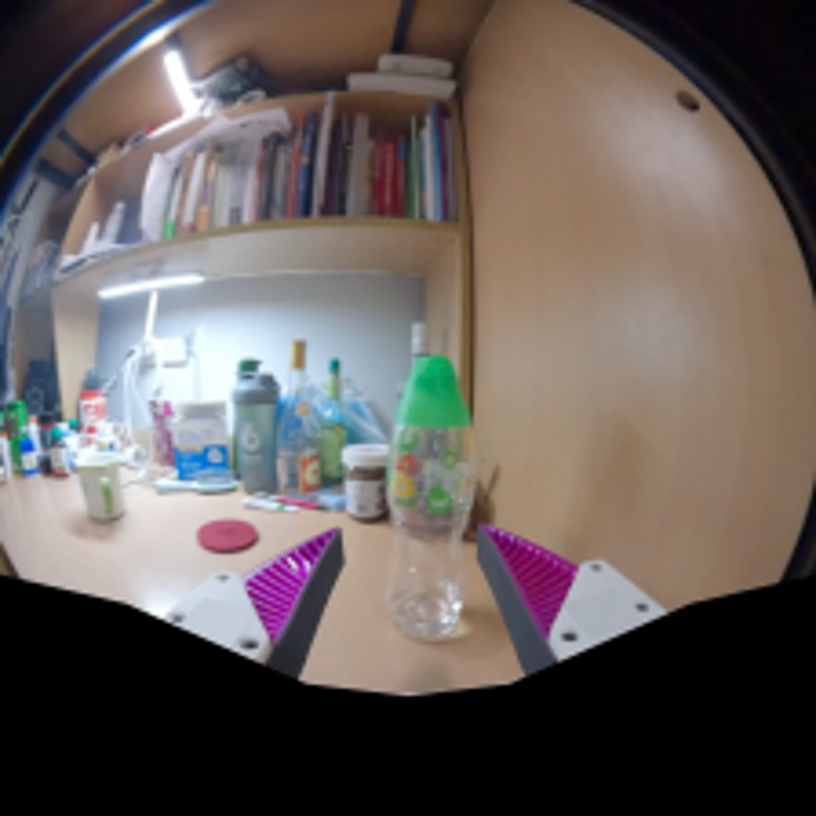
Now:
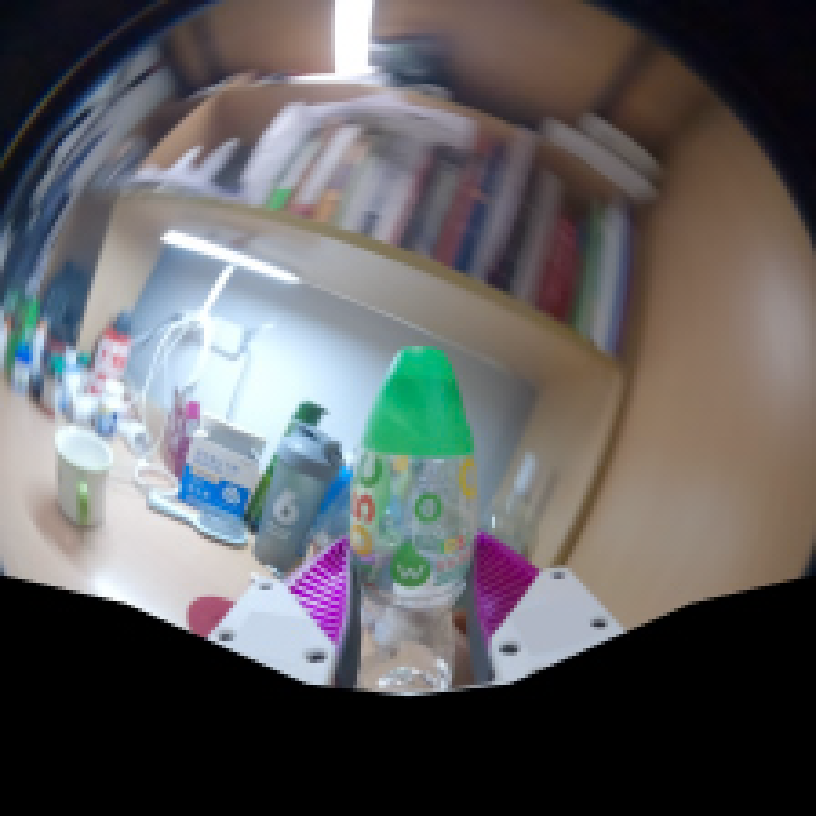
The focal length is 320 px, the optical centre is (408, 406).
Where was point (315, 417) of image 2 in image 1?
[253, 367]
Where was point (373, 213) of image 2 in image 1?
[236, 206]
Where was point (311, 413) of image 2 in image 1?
[249, 365]
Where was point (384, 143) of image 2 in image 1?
[228, 154]
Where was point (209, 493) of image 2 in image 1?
[199, 463]
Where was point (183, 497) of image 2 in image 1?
[182, 476]
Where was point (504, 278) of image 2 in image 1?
[340, 206]
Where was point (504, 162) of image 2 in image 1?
[318, 124]
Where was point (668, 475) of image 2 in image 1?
[508, 285]
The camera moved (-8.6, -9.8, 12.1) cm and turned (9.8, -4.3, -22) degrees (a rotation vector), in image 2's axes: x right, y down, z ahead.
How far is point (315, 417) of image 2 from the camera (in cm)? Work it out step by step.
Same point in image 1: (253, 367)
Lens distortion: too large to triangulate
Depth by eye ≈ 50.1 cm
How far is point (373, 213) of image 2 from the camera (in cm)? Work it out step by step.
Same point in image 1: (236, 206)
Lens distortion: too large to triangulate
Depth by eye ≈ 38.6 cm
